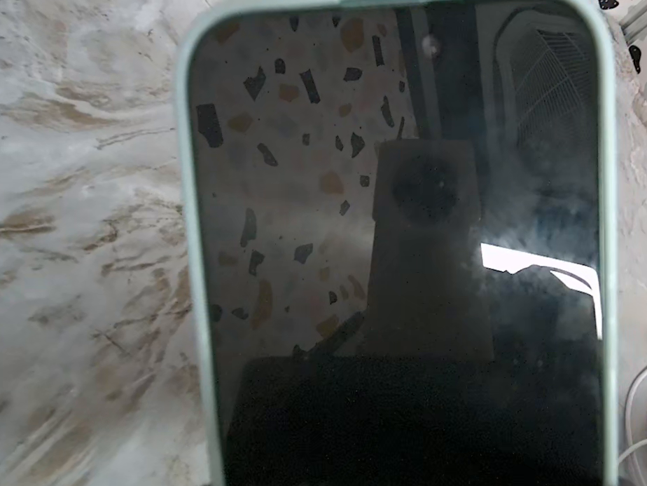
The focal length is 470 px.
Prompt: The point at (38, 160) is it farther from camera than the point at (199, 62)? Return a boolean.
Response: true

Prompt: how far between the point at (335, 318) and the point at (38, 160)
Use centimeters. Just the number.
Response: 22.9

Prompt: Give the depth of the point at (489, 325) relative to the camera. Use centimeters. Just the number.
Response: 7.6

